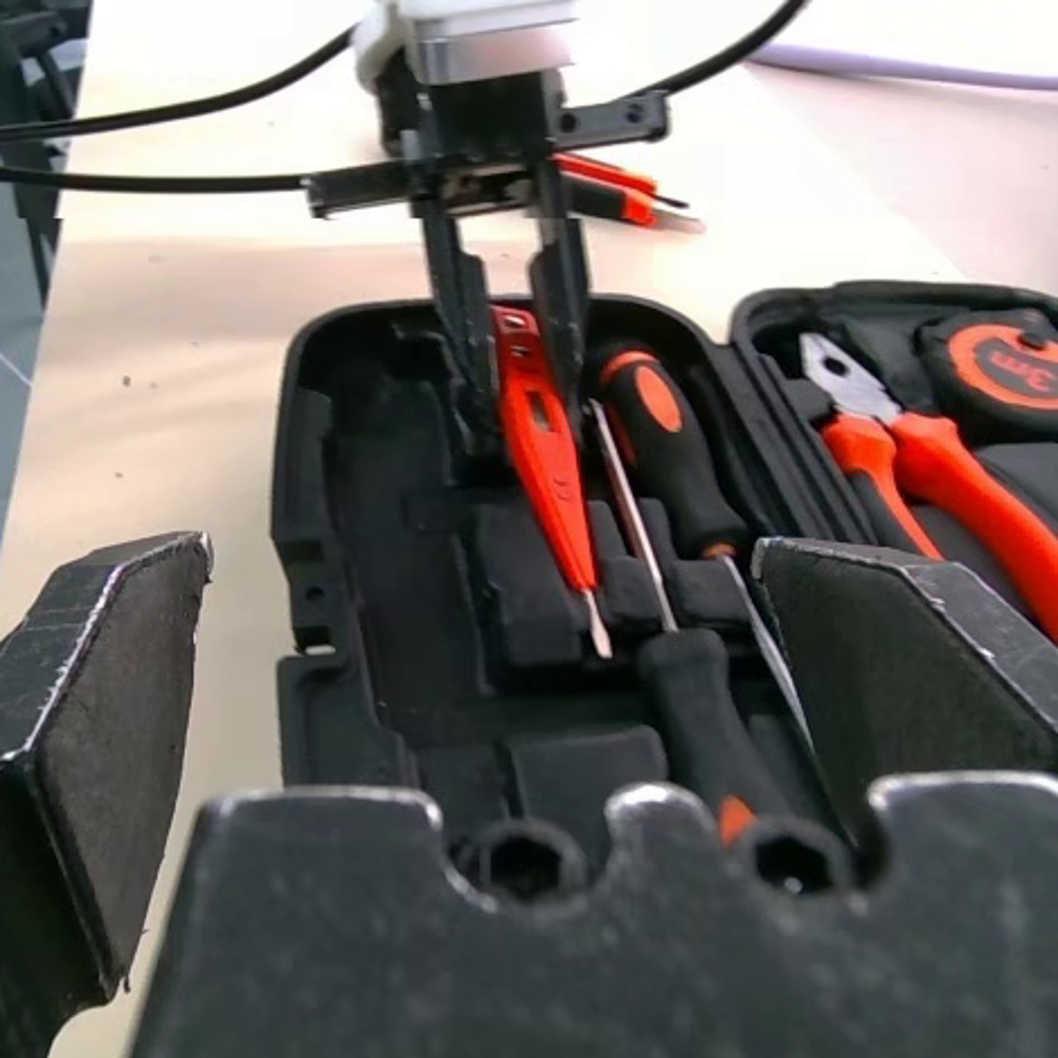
Across, is the screwdriver at pixel (530, 404) bigger than 3 cm? Reply YES or NO.
NO

If I'm looking through this camera, how far away is the screwdriver at pixel (530, 404)?
26 cm

